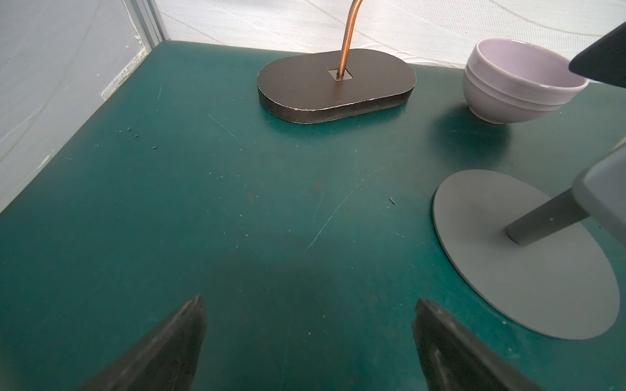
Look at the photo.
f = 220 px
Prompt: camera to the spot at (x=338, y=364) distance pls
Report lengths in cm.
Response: about 13 cm

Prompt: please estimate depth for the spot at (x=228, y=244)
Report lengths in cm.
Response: about 17 cm

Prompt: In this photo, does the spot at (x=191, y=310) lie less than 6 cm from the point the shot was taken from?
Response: no

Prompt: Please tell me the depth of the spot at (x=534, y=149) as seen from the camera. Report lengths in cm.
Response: about 26 cm

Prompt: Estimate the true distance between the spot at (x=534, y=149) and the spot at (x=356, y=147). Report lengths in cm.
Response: about 21 cm

